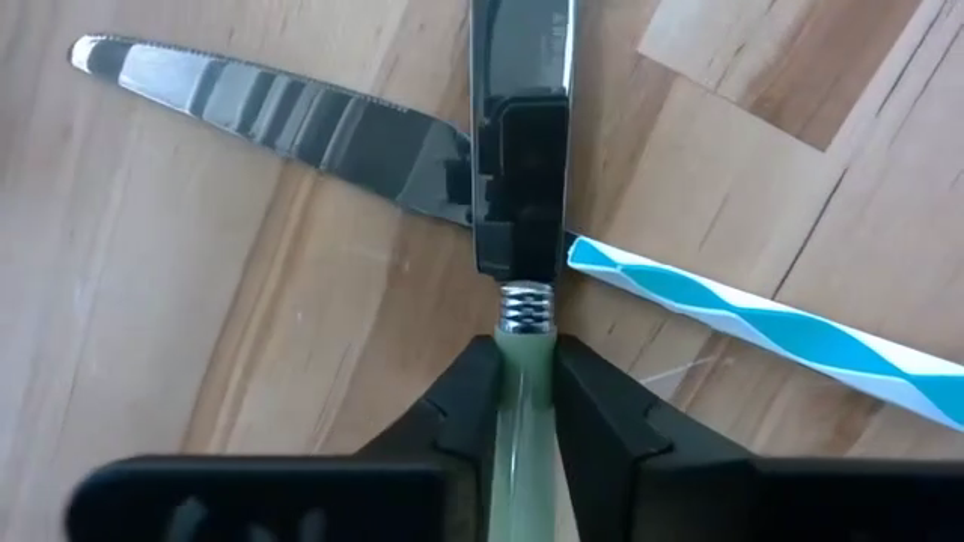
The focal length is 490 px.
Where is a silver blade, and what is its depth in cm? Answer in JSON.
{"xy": [372, 142], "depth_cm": 9.8}
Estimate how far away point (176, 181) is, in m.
0.102
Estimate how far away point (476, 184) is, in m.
0.094
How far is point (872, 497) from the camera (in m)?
0.036
